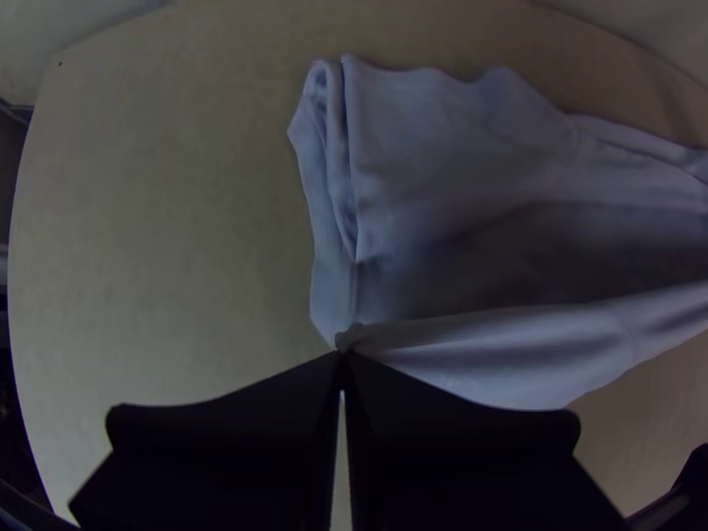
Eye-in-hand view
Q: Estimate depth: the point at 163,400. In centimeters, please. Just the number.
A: 20.2
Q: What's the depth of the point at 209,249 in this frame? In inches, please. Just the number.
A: 8.6
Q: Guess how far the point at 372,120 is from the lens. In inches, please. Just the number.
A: 8.7
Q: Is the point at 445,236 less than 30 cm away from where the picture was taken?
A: Yes.
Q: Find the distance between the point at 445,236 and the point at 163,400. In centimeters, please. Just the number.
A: 23.0
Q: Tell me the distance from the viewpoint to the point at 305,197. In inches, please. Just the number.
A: 9.0
